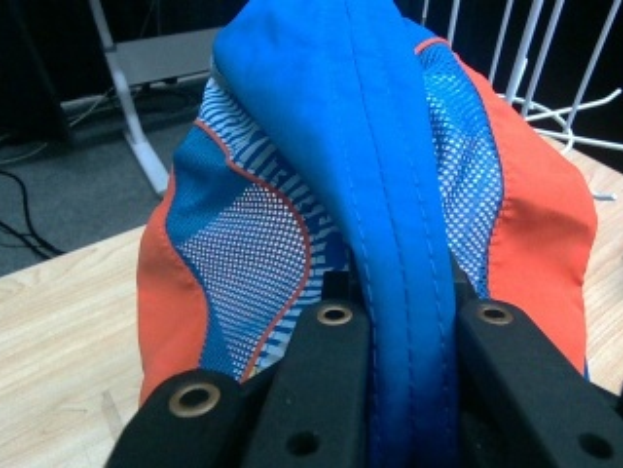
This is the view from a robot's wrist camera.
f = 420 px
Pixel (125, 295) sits 44 centimeters from the camera.
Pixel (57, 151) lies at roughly 174 centimeters from the camera.
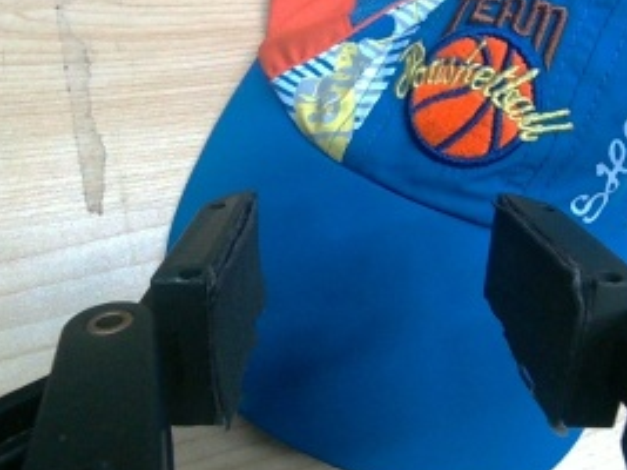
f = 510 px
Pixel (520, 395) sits 13 centimeters from the camera.
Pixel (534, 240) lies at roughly 8 centimeters from the camera.
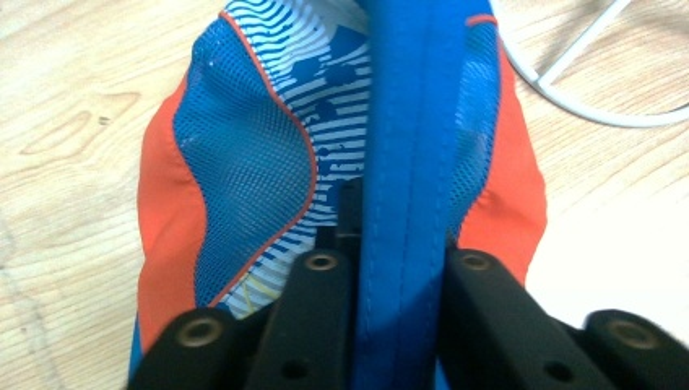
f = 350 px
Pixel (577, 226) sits 16 centimeters from the camera.
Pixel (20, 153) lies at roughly 17 centimeters from the camera.
